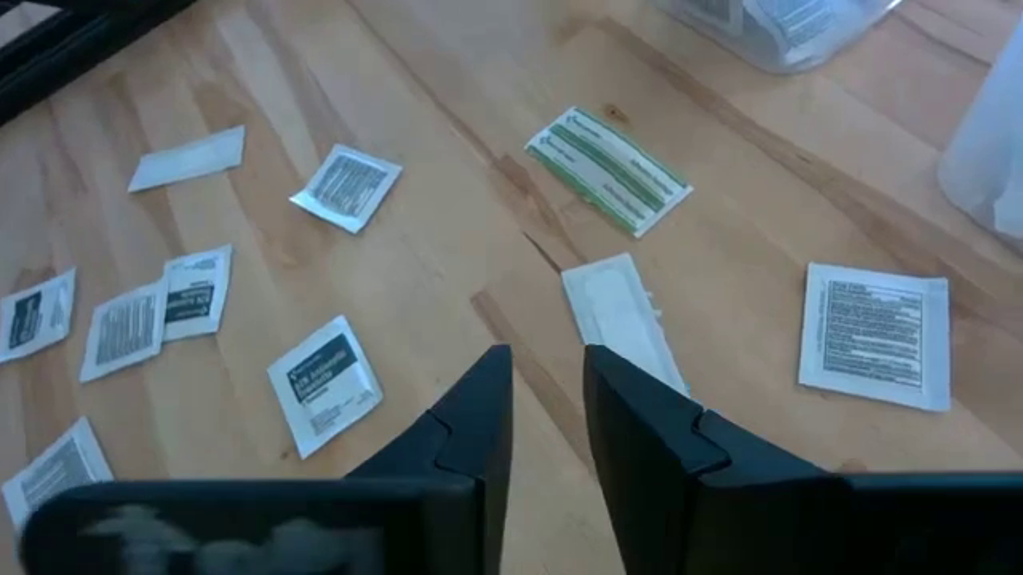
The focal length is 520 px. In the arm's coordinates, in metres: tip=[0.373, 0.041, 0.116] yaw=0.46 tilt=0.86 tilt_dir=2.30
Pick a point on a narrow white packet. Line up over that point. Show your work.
Narrow white packet: pixel (875, 313)
Where the gripper would land: (621, 455)
Offset right in the picture ~ 0.108 m
Offset up in the picture ~ 0.051 m
Picture right, in the arm's axes = (cos(yaw), sin(yaw)) = (cos(0.46), sin(0.46)) = (0.896, 0.444)
Picture up, in the arm's axes = (-sin(yaw), cos(yaw)) = (-0.444, 0.896)
Move = offset right * picture right + offset up * picture up = 0.108 * (0.896, 0.444) + 0.051 * (-0.444, 0.896) = (0.074, 0.094) m
New position = tip + move = (0.373, 0.041) + (0.074, 0.094) = (0.447, 0.135) m
Length of the move = sqrt(0.074**2 + 0.094**2) = 0.120 m
Lined up before moving (within 0.02 m)? 0.120 >= 0.02, so no
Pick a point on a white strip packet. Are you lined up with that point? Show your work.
White strip packet: pixel (37, 309)
Where the gripper would land: (621, 455)
Offset right in the picture ~ -0.364 m
Offset up in the picture ~ 0.101 m
Picture right, in the arm's axes = (cos(yaw), sin(yaw)) = (cos(0.46), sin(0.46)) = (0.896, 0.444)
Picture up, in the arm's axes = (-sin(yaw), cos(yaw)) = (-0.444, 0.896)
Move = offset right * picture right + offset up * picture up = -0.364 * (0.896, 0.444) + 0.101 * (-0.444, 0.896) = (-0.371, -0.071) m
New position = tip + move = (0.373, 0.041) + (-0.371, -0.071) = (0.002, -0.030) m
Length of the move = sqrt((-0.371)**2 + (-0.071)**2) = 0.378 m
Lined up (within 0.02 m)? 0.378 >= 0.02, so no
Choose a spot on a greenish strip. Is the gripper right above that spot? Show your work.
Greenish strip: pixel (569, 178)
Where the gripper would land: (621, 455)
Offset right in the picture ~ -0.013 m
Offset up in the picture ~ 0.142 m
Picture right, in the arm's axes = (cos(yaw), sin(yaw)) = (cos(0.46), sin(0.46)) = (0.896, 0.444)
Picture up, in the arm's axes = (-sin(yaw), cos(yaw)) = (-0.444, 0.896)
Move = offset right * picture right + offset up * picture up = -0.013 * (0.896, 0.444) + 0.142 * (-0.444, 0.896) = (-0.075, 0.121) m
New position = tip + move = (0.373, 0.041) + (-0.075, 0.121) = (0.298, 0.162) m
Length of the move = sqrt((-0.075)**2 + 0.121**2) = 0.142 m
Lined up (within 0.02 m)? 0.142 >= 0.02, so no
